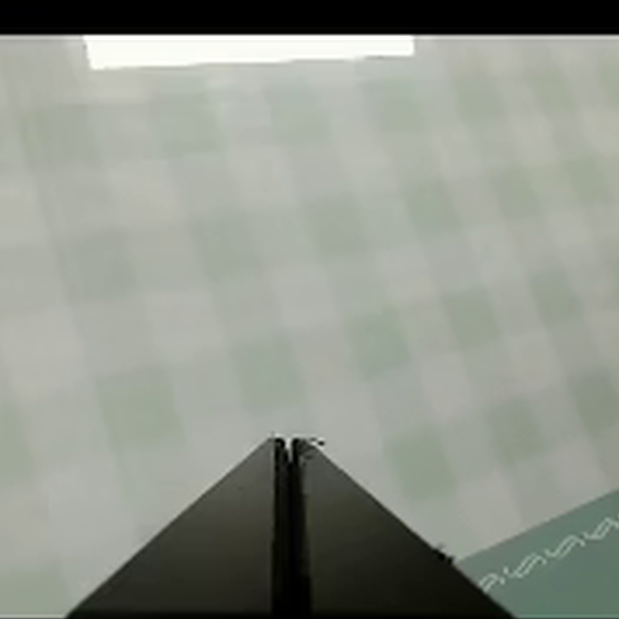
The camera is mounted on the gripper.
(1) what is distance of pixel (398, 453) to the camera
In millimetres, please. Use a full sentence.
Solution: From the lens, pixel (398, 453) is about 493 millimetres away.
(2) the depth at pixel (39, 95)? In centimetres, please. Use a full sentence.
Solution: In camera coordinates, pixel (39, 95) has a depth of 46.3 centimetres.
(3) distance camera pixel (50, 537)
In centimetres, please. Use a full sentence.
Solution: In this image, the depth of pixel (50, 537) is roughly 39.3 centimetres.
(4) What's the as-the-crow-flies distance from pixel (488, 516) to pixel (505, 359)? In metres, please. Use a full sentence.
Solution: The segment joining pixel (488, 516) and pixel (505, 359) has a length of 0.104 metres.
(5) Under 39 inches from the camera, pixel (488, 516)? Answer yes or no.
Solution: Yes.
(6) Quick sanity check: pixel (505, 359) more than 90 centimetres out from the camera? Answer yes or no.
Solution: No.
